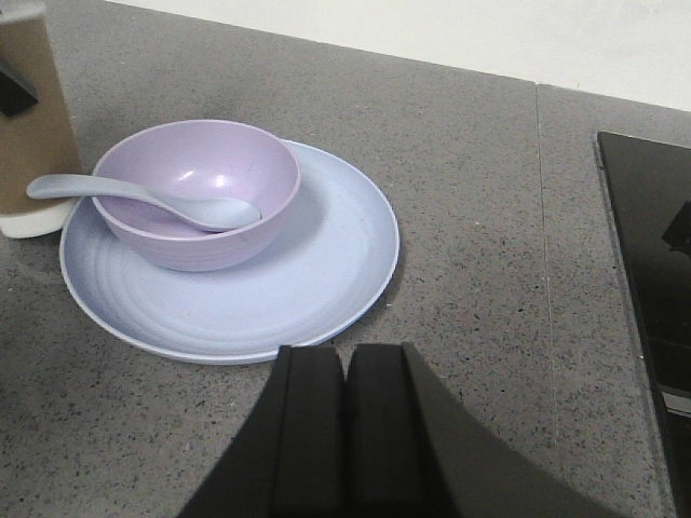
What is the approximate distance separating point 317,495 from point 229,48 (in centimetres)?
63.5

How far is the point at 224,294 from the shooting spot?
1.124 ft

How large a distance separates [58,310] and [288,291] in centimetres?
14.0

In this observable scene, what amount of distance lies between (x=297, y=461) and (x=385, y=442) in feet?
0.050

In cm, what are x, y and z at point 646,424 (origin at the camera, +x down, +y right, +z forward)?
(10.4, 17.3, 31.0)

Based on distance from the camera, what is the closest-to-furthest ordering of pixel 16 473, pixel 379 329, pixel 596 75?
pixel 16 473, pixel 379 329, pixel 596 75

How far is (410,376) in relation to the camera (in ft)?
0.319

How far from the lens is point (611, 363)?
34.0 cm

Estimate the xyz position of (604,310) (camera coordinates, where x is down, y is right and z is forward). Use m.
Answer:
(0.046, 0.179, 0.372)

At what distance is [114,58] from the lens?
0.585m

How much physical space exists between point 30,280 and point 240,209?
141 mm

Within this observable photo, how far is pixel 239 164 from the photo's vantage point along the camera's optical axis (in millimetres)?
403

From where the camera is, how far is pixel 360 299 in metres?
0.331

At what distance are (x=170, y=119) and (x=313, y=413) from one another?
47.1 cm

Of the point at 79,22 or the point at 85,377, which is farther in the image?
the point at 79,22

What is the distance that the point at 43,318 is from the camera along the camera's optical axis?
1.068ft

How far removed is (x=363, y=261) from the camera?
372 millimetres

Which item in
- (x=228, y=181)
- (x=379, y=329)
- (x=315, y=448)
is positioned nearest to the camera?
(x=315, y=448)

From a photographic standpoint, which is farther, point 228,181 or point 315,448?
point 228,181

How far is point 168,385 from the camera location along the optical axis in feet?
0.983

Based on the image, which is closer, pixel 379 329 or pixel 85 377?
pixel 85 377

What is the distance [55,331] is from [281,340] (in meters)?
0.134

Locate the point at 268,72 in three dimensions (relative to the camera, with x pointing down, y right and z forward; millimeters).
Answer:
(-189, -83, 593)
